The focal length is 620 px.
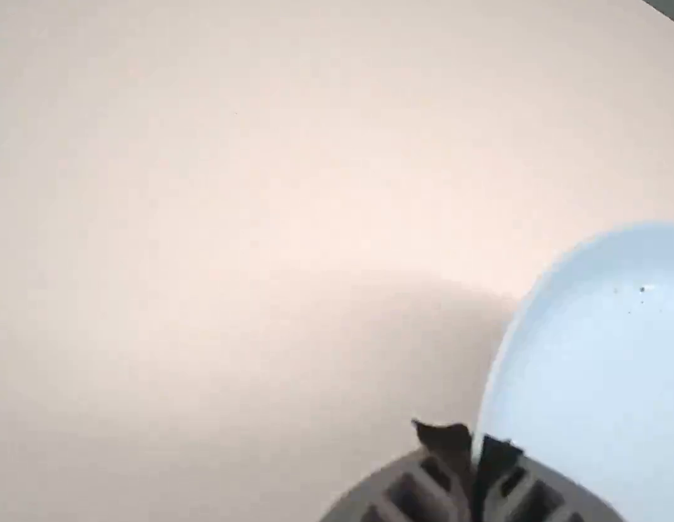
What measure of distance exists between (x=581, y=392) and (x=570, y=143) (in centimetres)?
29.9

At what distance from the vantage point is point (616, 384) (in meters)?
0.149

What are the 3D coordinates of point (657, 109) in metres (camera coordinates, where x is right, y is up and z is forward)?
(0.271, 0.135, 0.486)

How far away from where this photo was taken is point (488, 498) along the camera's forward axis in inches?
3.78

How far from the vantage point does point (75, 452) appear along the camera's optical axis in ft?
0.648

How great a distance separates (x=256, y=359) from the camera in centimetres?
23.6

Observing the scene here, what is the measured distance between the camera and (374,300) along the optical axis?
26.9 centimetres

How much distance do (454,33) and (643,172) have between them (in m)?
0.170

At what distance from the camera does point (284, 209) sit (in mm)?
282

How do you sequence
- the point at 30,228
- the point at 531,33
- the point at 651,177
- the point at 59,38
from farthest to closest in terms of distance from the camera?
the point at 531,33 → the point at 651,177 → the point at 59,38 → the point at 30,228

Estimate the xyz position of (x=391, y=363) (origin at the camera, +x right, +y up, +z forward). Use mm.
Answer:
(21, -42, 254)

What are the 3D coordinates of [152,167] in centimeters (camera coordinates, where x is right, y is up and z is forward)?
(-7.8, 3.9, 27.1)

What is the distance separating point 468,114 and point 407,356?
18.3 cm

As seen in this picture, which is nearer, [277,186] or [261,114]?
[277,186]

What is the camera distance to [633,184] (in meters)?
0.401

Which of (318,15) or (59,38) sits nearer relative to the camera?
(59,38)

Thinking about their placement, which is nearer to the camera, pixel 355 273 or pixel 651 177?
pixel 355 273

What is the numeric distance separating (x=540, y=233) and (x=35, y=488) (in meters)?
0.265

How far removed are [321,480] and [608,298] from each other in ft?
0.391

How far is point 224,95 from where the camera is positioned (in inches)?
12.22

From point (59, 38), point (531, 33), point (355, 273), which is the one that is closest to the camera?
point (355, 273)

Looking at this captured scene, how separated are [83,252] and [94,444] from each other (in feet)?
0.239

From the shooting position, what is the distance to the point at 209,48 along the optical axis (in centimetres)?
32.6
